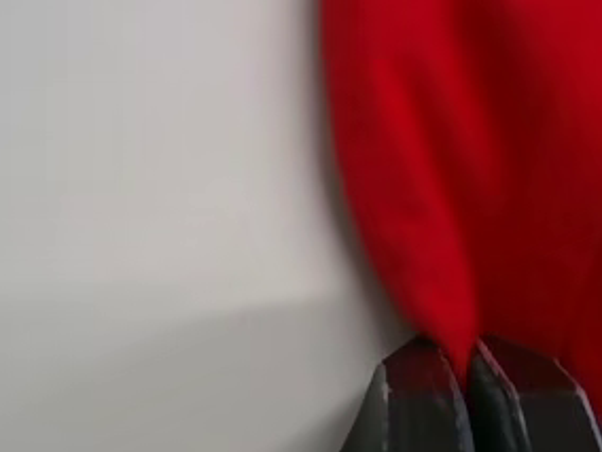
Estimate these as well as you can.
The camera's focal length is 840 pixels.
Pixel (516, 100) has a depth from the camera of 101 mm.
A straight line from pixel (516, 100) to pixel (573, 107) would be 7 mm long.
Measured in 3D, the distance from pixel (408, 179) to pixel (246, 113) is 20 mm.
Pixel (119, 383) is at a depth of 91 mm.
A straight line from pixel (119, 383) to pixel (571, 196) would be 55 mm long.
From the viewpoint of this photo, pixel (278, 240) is 95 mm away.
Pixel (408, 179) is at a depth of 97 mm.
